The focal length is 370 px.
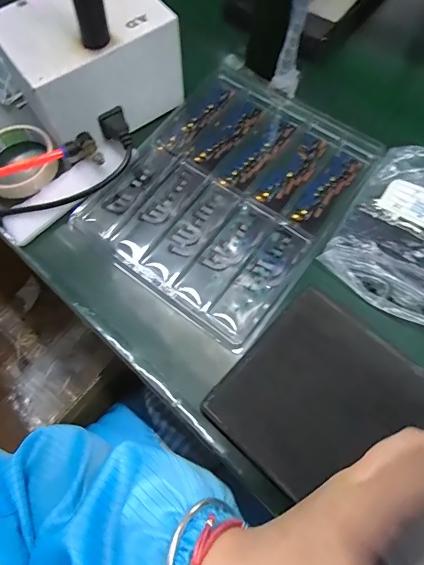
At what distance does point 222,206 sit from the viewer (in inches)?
15.33

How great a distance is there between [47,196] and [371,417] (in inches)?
15.15

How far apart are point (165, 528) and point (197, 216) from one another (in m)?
0.272

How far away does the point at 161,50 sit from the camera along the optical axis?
374 mm

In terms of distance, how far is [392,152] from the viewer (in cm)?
41.0

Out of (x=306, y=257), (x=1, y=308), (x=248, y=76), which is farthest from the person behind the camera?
(x=1, y=308)

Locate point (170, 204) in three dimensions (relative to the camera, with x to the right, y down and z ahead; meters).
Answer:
(-0.044, -0.083, 0.391)

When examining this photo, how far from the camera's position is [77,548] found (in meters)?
0.206

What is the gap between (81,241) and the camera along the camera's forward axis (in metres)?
0.385

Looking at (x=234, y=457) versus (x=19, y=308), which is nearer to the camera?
(x=234, y=457)

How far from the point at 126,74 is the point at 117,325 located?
25.1 centimetres

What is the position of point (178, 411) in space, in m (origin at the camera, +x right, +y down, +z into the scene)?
(-0.029, 0.111, 0.322)

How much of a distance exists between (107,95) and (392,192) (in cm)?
30.4

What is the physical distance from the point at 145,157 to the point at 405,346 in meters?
0.318

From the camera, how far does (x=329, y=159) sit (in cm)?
41.6

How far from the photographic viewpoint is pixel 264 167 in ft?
1.352

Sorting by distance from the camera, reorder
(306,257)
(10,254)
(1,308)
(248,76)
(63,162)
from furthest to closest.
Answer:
(1,308) > (10,254) > (248,76) > (63,162) > (306,257)

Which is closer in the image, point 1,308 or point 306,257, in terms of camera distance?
point 306,257

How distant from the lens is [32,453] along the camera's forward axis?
0.903 ft

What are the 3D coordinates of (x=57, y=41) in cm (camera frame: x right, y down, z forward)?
(-18.0, -28.2, 42.1)

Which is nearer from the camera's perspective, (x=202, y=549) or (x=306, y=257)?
(x=202, y=549)

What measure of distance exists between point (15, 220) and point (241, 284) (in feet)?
0.809

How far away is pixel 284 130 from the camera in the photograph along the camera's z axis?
43.1 cm
